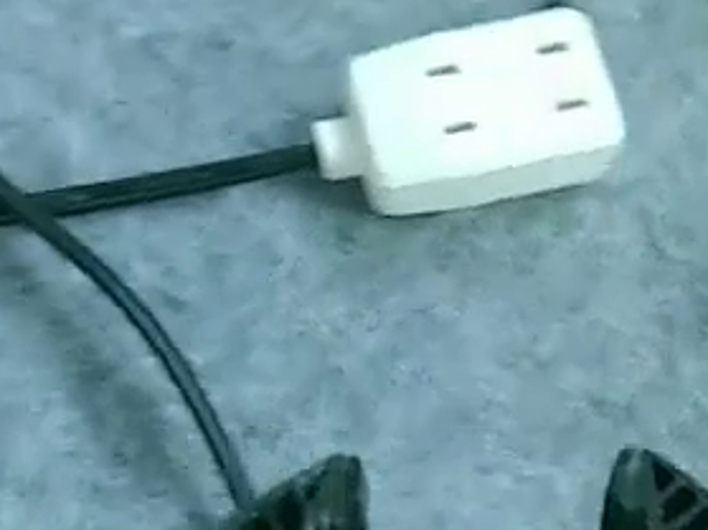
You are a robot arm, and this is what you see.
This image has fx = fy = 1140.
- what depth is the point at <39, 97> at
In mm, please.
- ~222 millimetres
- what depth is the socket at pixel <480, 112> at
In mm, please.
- ~208 millimetres
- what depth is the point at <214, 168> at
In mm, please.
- ~216 millimetres
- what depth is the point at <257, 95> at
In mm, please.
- ~225 millimetres
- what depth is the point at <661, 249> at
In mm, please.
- ~220 millimetres
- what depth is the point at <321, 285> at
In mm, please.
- ~213 millimetres
